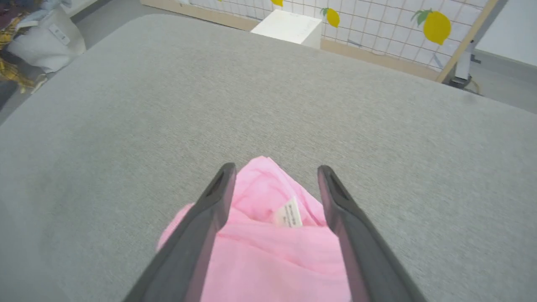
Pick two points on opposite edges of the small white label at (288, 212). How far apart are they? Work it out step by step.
True span ≈ 2.5 cm
Edges: (273, 216), (298, 211)
Span in the image = √((298 − 273)² + (216 − 211)²) = 25 px
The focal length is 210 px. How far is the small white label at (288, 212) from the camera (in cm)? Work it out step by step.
Distance = focal length × true span ÷ span in the image = 210 × 2.5 ÷ 25 = 21.0 cm
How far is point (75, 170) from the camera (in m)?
0.280
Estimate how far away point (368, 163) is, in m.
0.220
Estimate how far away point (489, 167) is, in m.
0.205
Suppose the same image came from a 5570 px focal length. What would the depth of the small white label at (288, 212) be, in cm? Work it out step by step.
Distance = focal length × true span ÷ span in the image = 5570 × 2.5 ÷ 25 = 557.0 cm
